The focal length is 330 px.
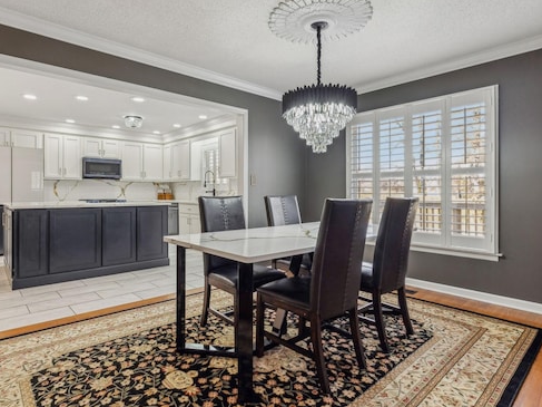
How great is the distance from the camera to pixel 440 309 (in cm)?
310

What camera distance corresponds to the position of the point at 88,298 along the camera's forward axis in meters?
3.27

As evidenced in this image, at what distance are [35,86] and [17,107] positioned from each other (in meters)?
1.39

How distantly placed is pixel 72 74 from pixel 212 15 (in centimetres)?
134

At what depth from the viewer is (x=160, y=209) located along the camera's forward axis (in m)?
4.66

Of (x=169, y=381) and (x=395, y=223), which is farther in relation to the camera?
(x=395, y=223)

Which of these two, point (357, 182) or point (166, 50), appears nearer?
point (166, 50)

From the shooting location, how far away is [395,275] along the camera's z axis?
2414 mm

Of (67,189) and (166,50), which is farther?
(67,189)

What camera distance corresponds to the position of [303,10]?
231 centimetres

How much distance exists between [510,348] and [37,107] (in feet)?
21.5

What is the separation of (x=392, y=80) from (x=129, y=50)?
2.94 metres

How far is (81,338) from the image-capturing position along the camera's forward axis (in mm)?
2351

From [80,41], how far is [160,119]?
331 centimetres

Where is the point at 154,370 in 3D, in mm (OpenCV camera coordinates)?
(-694, 986, 1946)

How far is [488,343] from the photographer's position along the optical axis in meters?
2.40

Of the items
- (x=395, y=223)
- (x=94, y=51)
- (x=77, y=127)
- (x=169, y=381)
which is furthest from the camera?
(x=77, y=127)

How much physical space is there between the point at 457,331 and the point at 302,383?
147cm

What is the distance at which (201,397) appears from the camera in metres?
1.70

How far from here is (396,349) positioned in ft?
7.51

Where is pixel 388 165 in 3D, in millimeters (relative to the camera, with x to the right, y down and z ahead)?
(1413, -457, 4056)

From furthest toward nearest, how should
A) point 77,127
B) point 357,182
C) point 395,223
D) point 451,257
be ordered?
point 77,127
point 357,182
point 451,257
point 395,223

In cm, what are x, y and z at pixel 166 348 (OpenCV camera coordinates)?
(-71, 98, 222)
